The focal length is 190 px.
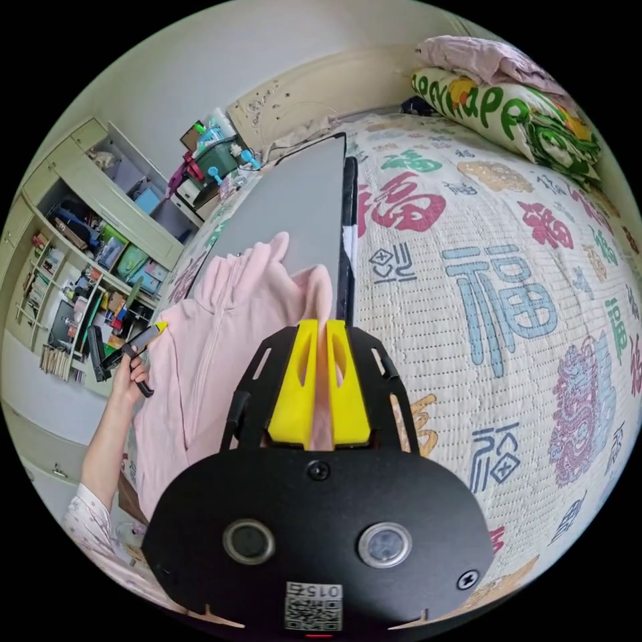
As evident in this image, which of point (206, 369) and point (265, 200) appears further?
point (265, 200)

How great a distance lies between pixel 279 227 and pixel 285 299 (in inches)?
10.89

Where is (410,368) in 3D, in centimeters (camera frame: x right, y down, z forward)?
(10.6, 5.0, 20.2)

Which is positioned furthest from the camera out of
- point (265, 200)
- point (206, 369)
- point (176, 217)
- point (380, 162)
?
point (176, 217)

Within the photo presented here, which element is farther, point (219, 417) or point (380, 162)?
point (380, 162)

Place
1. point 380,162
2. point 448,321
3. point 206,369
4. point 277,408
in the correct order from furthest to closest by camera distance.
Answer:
1. point 380,162
2. point 206,369
3. point 448,321
4. point 277,408

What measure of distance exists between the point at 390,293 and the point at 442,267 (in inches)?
3.57

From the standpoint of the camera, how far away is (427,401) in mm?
179

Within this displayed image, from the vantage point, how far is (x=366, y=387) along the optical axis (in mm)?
76

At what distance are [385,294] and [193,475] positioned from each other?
0.876 feet

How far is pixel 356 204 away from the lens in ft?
1.179

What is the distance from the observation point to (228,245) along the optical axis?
0.561 meters

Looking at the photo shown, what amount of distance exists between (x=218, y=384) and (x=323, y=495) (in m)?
0.310

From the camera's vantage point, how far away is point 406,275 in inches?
9.92

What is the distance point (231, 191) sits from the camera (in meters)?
1.106

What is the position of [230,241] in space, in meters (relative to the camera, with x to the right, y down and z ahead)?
(-0.302, -0.284, 0.566)

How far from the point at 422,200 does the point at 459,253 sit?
0.546 feet

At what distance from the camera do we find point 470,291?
0.672ft

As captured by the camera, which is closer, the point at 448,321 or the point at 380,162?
the point at 448,321

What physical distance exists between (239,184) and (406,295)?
150.0 cm

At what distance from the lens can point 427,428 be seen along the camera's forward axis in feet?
0.550

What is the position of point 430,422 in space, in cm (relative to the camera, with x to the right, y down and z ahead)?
(12.0, 10.5, 16.9)

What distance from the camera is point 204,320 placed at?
1.305 ft
